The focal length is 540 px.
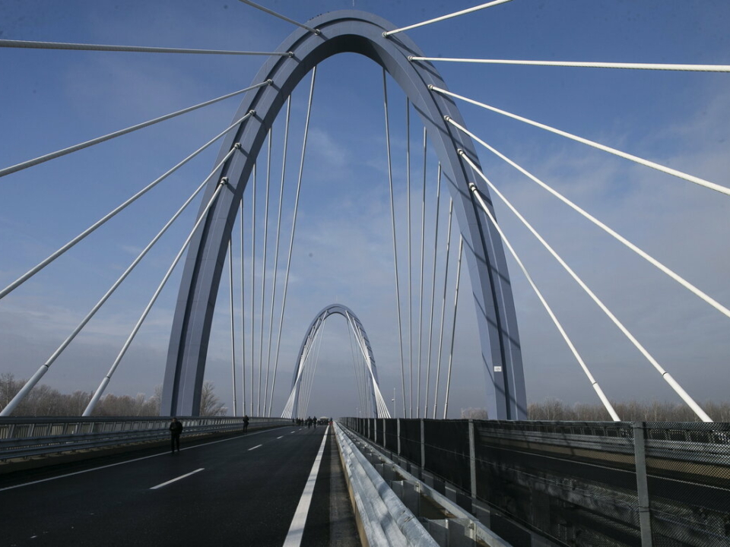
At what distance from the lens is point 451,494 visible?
600 centimetres

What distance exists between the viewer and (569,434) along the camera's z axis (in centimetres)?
389

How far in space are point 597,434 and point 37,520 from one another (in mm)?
6358

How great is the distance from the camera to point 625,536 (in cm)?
302

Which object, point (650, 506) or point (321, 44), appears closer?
point (650, 506)

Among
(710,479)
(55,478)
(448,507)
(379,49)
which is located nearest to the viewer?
(710,479)

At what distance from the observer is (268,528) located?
6027 mm

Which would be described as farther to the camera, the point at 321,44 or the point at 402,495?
the point at 321,44

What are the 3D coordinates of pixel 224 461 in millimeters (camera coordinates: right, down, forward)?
(-3630, 4870, 13891)

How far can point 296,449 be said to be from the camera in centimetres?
1972

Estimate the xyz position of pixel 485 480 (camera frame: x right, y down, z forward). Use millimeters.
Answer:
(1153, 1983, 5137)

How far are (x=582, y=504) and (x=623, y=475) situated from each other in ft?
1.34

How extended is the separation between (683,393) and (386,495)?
609 centimetres

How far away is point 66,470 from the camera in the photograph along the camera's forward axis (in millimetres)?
11891

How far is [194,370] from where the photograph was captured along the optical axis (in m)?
21.7

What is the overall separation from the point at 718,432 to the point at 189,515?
6070mm

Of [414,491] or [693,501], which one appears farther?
[414,491]

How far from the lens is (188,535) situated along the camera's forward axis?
5.61m

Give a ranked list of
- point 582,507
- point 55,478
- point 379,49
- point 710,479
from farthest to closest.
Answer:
point 379,49, point 55,478, point 582,507, point 710,479

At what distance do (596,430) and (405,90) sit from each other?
20.9 meters

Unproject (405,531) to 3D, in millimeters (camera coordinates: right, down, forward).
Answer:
(233, 1479, 3076)

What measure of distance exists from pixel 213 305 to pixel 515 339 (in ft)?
40.5

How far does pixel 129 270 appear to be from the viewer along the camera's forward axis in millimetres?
14836
